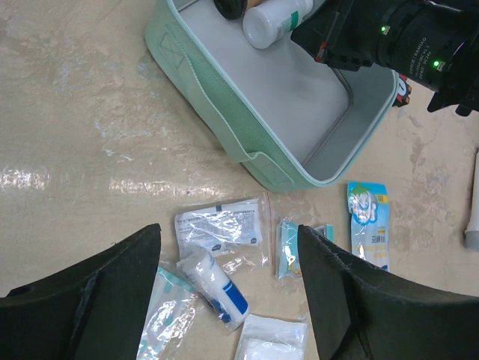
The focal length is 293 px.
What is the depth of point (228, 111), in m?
0.278
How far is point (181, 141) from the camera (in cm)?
31.6
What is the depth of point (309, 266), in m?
0.123
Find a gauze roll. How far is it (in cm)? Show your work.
Position in the image: (213, 281)
Opposite edges: (184, 250), (244, 319)
Size in pixels = √((244 − 184)² + (319 − 250)²) = 91 px
Physical size ≈ 9.3 cm
Depth = focal length × physical size ÷ size in pixels = 293 × 9.3 ÷ 91 = 29.9 cm
